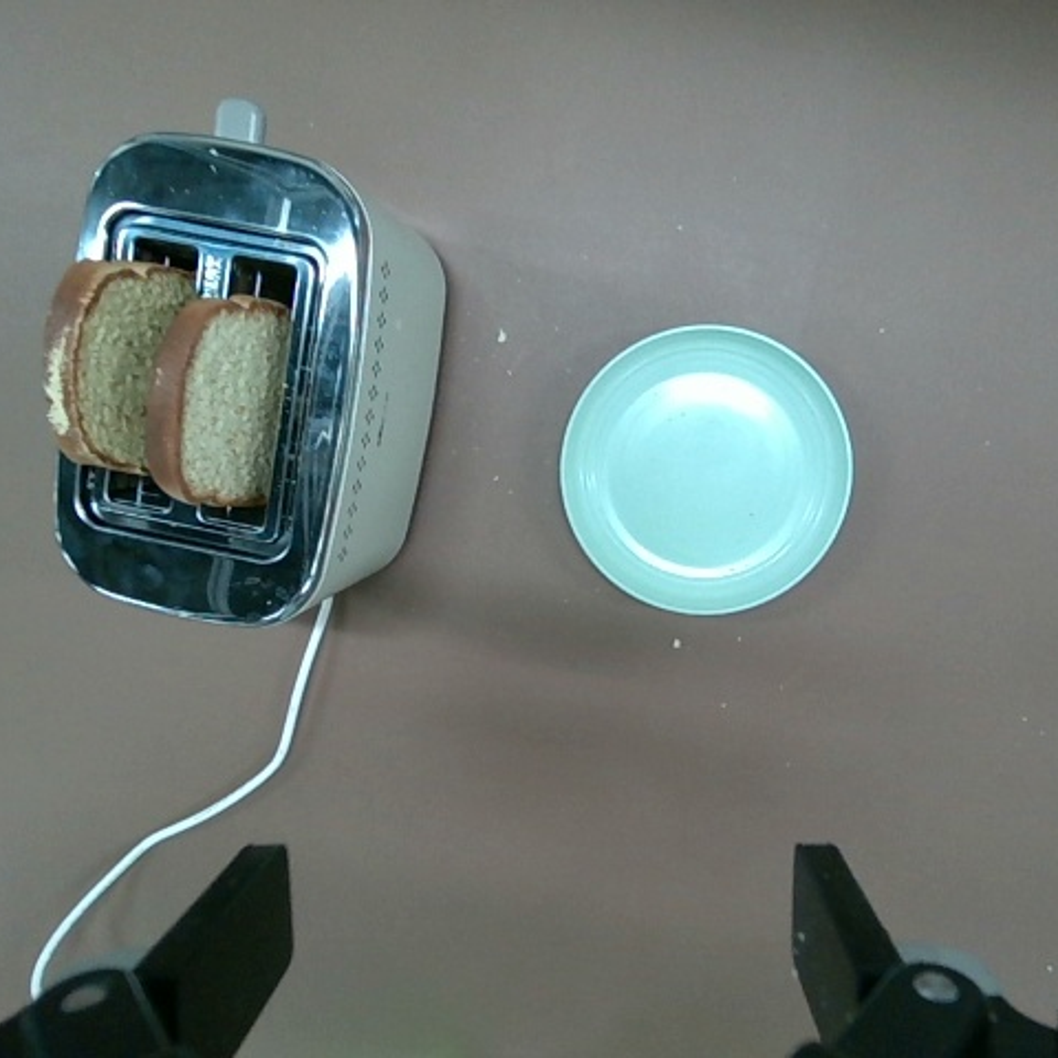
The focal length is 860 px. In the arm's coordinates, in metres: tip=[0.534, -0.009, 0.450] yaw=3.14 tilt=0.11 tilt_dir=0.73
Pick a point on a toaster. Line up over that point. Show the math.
Toaster: pixel (265, 221)
Where the gripper would land: (636, 522)
Error right in the picture ≈ -0.175 m
Error up in the picture ≈ 0.180 m
Picture right, in the arm's axes = (cos(yaw), sin(yaw)) = (cos(3.14), sin(3.14)) = (-1.000, 0.002)
Picture up, in the arm's axes = (-sin(yaw), cos(yaw)) = (-0.002, -1.000)
Move = error right × picture right + error up × picture up = -0.175 × (-1.000, 0.002) + 0.180 × (-0.002, -1.000) = (0.175, -0.180) m
Goal = tip + move = (0.534, -0.009) + (0.175, -0.180) = (0.709, -0.189) m
Distance to move = √(0.175² + (-0.180)²) = 0.251 m
Lined up before the move (within 0.02 m)? 0.251 ≥ 0.02, so no
